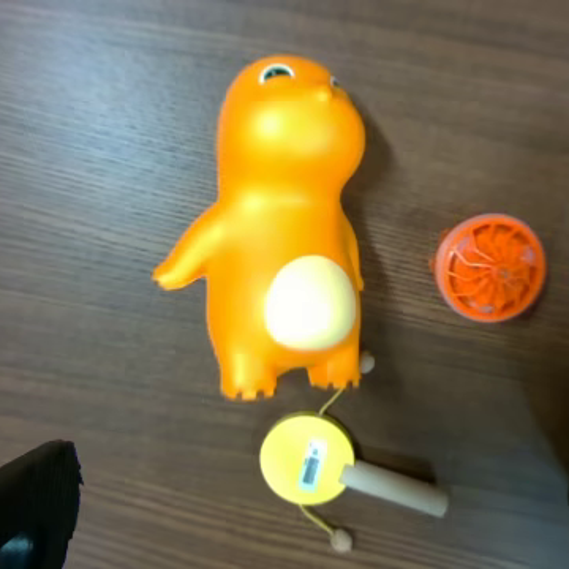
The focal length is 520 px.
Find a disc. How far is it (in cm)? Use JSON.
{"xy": [307, 452], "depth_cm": 27.2}
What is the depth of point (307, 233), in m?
0.204
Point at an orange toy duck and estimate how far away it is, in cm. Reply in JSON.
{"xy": [269, 244], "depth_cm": 20.2}
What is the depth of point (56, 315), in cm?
26.8
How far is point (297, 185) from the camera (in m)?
0.202
